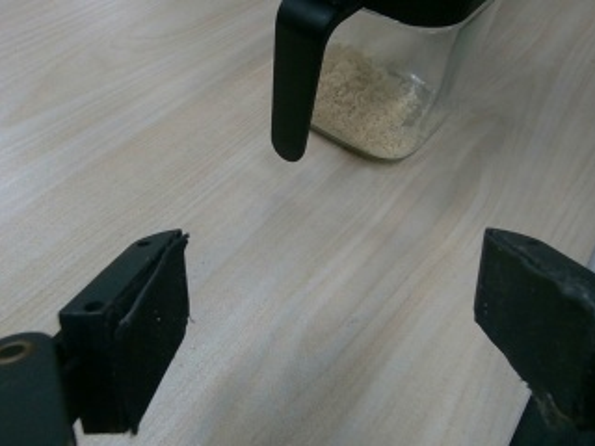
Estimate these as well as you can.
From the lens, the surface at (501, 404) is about 12.7 centimeters away.
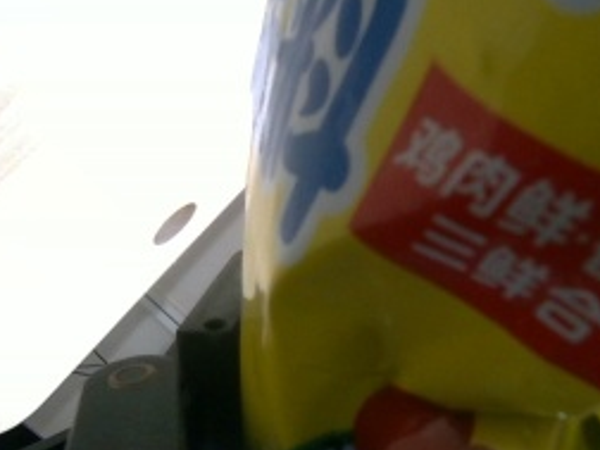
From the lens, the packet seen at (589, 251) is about 4.1 centimeters away.
